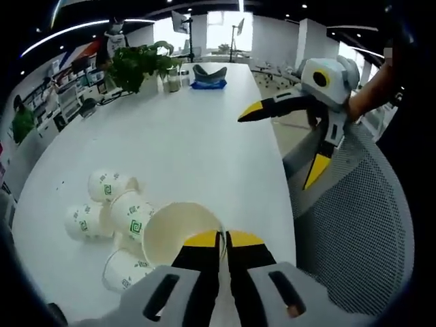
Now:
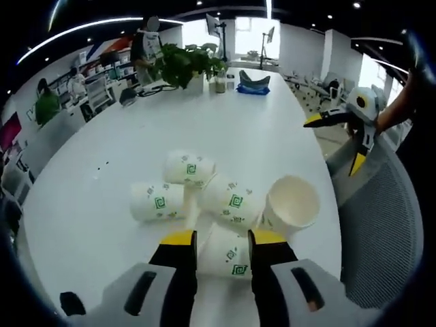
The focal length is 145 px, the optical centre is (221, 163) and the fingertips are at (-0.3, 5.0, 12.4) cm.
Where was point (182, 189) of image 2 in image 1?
[99, 212]
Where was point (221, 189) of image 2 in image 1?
[122, 212]
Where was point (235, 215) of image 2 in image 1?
[138, 241]
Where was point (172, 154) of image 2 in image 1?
[95, 174]
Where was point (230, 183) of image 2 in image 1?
[131, 207]
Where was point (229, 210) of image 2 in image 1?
[132, 235]
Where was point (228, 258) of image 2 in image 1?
[123, 286]
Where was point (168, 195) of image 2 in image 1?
[89, 218]
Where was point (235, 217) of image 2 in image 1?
[139, 243]
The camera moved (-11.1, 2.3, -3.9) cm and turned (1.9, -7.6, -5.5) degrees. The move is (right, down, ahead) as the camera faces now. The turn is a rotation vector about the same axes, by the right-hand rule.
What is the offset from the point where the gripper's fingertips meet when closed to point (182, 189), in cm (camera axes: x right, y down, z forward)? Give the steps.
Same point in image 1: (99, 212)
Lens distortion: too large to triangulate
Depth ≈ 21.0 cm
Right of the camera ≈ -5.8 cm
Down from the camera ≈ 4.0 cm
Offset = (right, down, depth) − fingertips = (-5.8, 4.0, 21.0) − (-0.3, 5.0, 12.4) = (-5.5, -1.0, 8.6) cm
Is that point where the fingertips would close? no
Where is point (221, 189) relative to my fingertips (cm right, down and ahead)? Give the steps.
Same point in image 1: (122, 212)
Lens distortion: too large to triangulate
Depth ≈ 19.8 cm
Right of the camera = (x − centre x) × depth / focal length = (221 − 221) × 19.8 / 145 = 0.0 cm
Down from the camera = (y − centre y) × depth / focal length = (189 − 163) × 19.8 / 145 = 3.6 cm
Offset = (right, down, depth) − fingertips = (0.0, 3.6, 19.8) − (-0.3, 5.0, 12.4) = (0.3, -1.4, 7.4) cm
Is that point where the fingertips would close? no
